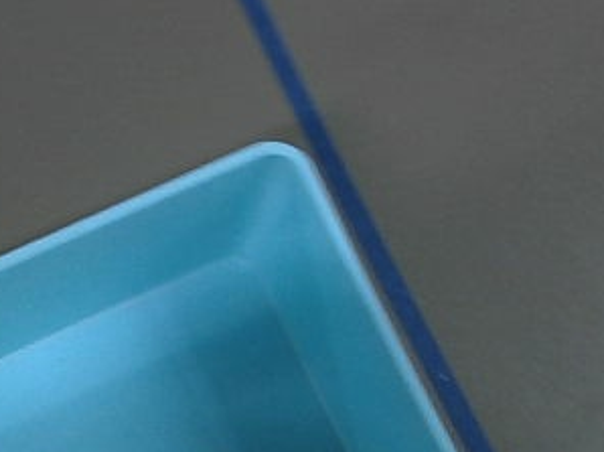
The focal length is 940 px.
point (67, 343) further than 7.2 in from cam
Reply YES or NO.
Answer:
YES.
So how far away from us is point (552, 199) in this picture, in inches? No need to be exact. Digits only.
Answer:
17
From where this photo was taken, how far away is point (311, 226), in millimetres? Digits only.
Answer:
333
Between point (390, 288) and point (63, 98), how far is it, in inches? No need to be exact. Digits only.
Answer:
7
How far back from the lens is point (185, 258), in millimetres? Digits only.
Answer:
375
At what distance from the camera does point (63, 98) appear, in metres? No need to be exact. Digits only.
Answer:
0.41
